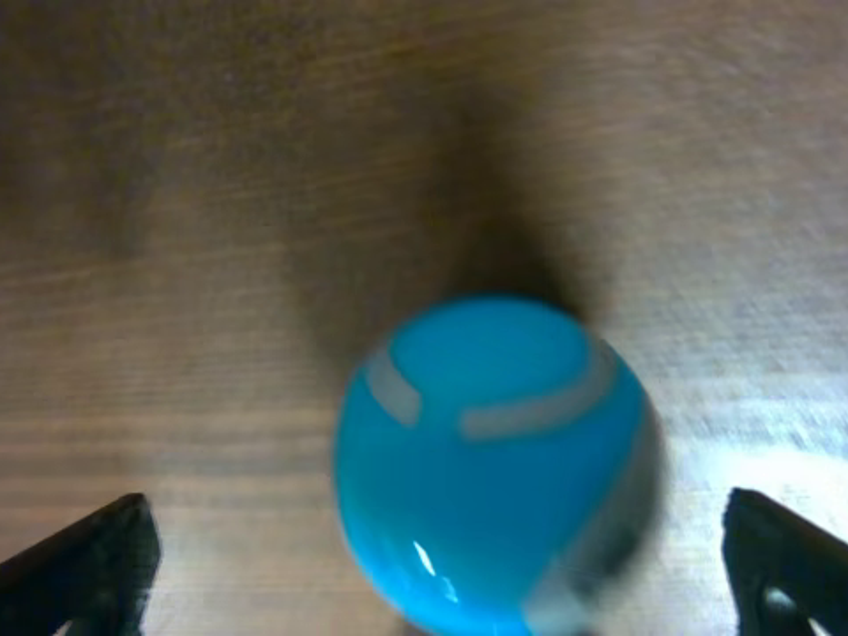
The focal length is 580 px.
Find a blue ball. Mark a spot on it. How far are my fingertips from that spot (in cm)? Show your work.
Where the fingertips would meet: at (422, 526), depth ≈ 9.5 cm
Blue ball: at (497, 407), depth ≈ 8.6 cm
Ahead = object depth - fingertip depth = 8.6 - 9.5 = -0.9 cm
Right of the fingertips ≈ 1.1 cm
Down from the fingertips ≈ -2.1 cm
Distance = sqrt(ahead^2 + right^2 + down^2) = sqrt((-0.9)^2 + 1.1^2 + (-2.1)^2) = 2.5 cm
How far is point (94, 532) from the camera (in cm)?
8.0
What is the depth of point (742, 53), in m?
0.111
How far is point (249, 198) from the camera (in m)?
0.133
